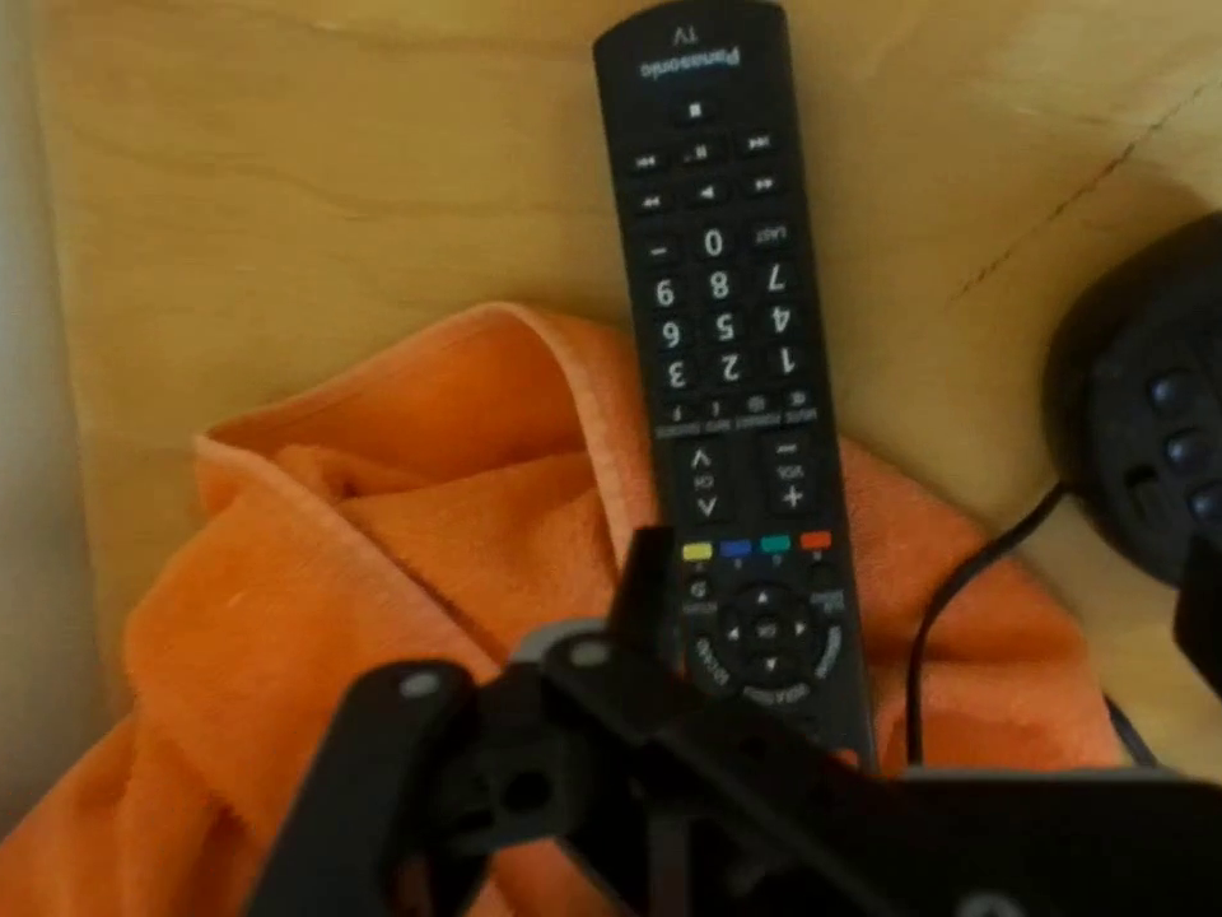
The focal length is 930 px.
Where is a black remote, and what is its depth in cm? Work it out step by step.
Position in the image: (696, 87)
Endpoints: (647, 400), (828, 378)
Apparent size = sqrt((828 - 647)**2 + (400 - 378)**2) = 182 px
Real size ~ 4.7 cm
Depth = focal length * real size / apparent size = 930 * 4.7 / 182 = 24.0 cm
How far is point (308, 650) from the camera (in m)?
0.242
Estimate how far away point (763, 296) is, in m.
0.234
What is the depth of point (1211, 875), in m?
0.083
